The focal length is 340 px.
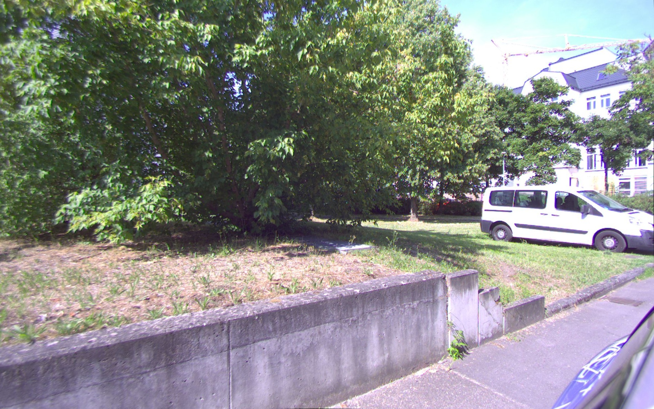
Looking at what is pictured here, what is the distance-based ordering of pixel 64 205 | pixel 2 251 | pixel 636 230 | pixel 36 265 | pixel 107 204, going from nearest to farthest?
pixel 36 265, pixel 107 204, pixel 2 251, pixel 64 205, pixel 636 230

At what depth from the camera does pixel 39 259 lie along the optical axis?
12.9 feet

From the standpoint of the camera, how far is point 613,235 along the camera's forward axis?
30.1ft

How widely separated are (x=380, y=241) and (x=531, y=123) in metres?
24.2

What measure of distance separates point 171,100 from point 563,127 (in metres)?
27.4

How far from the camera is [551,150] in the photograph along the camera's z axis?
23.0 meters

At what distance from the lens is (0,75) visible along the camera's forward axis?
11.9ft

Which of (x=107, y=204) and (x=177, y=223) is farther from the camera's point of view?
(x=177, y=223)

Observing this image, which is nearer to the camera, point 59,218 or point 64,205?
point 59,218

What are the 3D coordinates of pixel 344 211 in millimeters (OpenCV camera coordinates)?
(410, 196, 6421)

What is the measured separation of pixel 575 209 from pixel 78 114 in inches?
521

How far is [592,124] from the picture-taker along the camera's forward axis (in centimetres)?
2219

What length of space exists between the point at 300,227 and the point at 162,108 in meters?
3.71

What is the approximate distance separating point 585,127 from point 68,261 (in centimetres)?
2722

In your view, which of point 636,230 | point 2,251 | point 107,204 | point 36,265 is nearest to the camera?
point 36,265

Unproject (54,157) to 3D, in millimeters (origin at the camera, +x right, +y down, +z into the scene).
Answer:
(-4019, -622, 5074)

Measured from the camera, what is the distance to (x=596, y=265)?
6.81m

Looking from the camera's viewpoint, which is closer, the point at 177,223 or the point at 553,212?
the point at 177,223

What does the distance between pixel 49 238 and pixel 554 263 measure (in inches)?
376

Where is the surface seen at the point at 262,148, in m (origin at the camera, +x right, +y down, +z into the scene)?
(-0.79, -0.66, 4.46)

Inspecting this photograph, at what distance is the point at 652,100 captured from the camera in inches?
1030

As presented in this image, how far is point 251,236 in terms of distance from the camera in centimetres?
640

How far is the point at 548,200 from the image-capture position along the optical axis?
10271 millimetres
